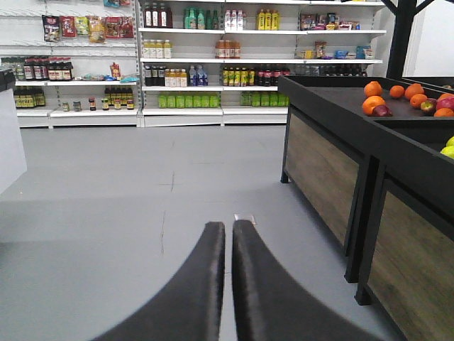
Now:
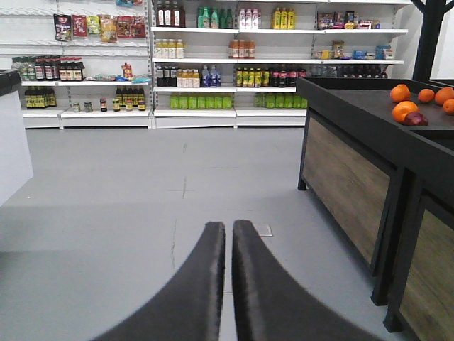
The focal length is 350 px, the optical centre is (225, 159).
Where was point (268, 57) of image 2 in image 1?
[253, 57]
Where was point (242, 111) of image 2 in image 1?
[228, 109]
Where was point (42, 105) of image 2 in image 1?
[31, 105]
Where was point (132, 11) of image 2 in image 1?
[120, 12]
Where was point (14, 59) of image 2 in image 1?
[3, 59]
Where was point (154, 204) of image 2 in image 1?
[144, 198]
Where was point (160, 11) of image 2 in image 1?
[148, 12]
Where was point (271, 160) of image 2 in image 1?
[256, 156]
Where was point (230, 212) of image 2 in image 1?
[218, 204]
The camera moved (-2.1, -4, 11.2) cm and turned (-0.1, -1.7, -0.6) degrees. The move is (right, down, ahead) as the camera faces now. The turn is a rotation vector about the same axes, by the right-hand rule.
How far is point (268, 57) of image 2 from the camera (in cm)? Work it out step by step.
Same point in image 1: (253, 57)
Lens distortion: small
With the camera's turn undone = (253, 57) rotated by (0.1, 1.7, 0.6) degrees = (265, 56)
Parallax in x = 265 − 268 = -3 px, too small to triangulate
Estimated depth ≈ 404.9 cm
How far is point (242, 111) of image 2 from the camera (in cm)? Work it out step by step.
Same point in image 1: (228, 109)
Lens distortion: small
With the camera's turn undone = (228, 109) rotated by (0.1, 1.7, 0.6) degrees = (239, 108)
Parallax in x = 239 − 242 = -3 px, too small to triangulate
Estimated depth ≈ 400.2 cm
